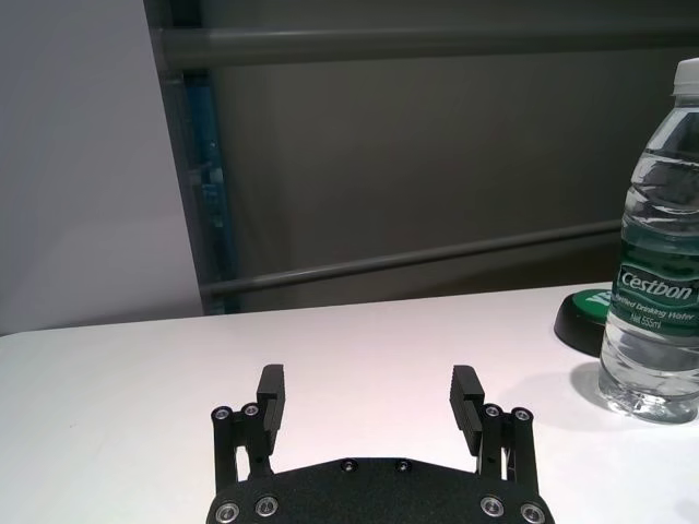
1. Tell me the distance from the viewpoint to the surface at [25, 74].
0.428 m
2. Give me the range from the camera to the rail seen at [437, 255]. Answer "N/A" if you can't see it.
0.824 m
